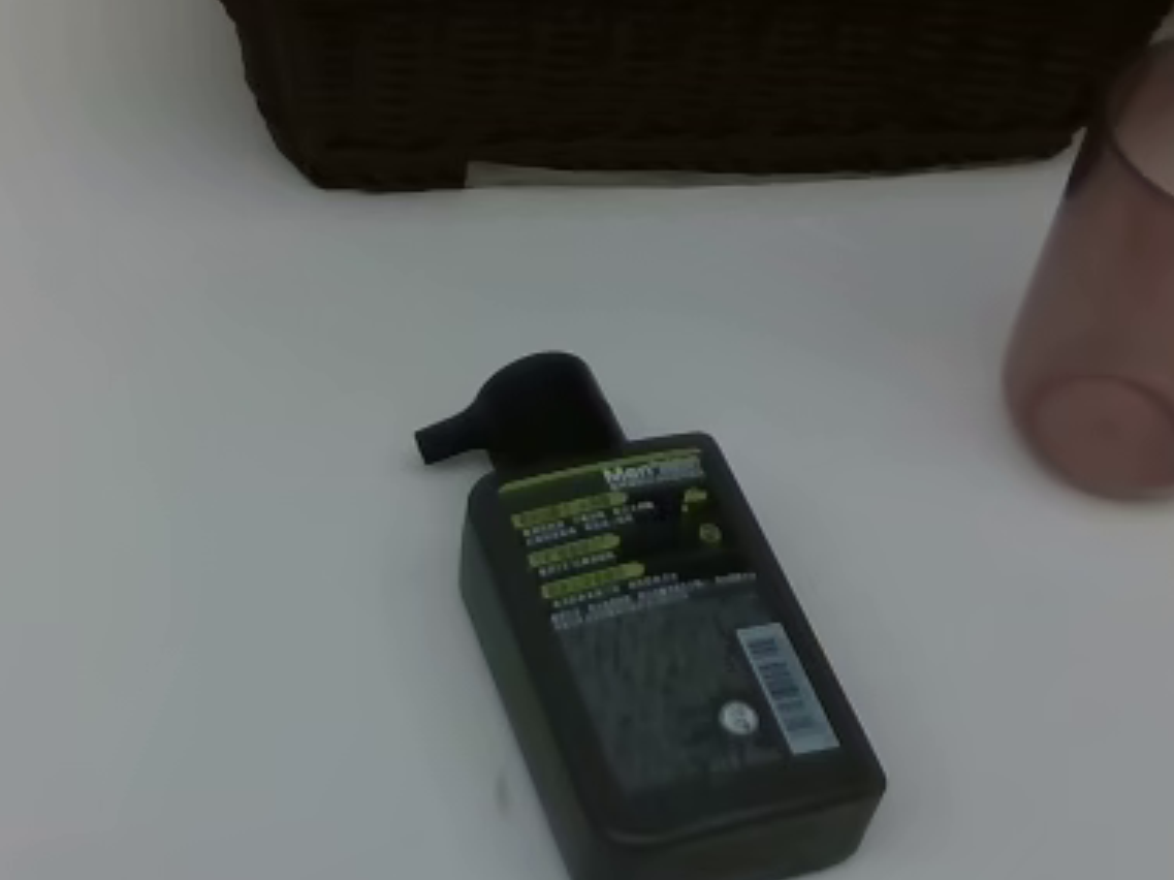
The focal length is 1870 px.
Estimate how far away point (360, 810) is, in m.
0.413
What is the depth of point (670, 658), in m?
0.397
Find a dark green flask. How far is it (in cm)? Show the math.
Position in the image: (658, 667)
Opposite edges: (498, 684), (783, 571)
Size in the image = sqrt((783 - 498)^2 + (684 - 571)^2) = 307 px
Actual size ≈ 6.7 cm
Depth = focal length * actual size / size in the image = 1870 * 6.7 / 307 = 40.8 cm
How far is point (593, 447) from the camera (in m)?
0.456
